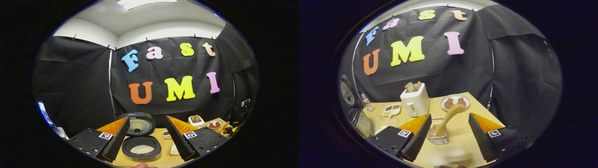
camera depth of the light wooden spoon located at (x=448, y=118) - 182 mm.
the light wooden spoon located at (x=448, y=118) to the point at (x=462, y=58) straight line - 655 mm.
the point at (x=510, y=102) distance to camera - 562 mm.
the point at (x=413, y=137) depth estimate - 60 mm.
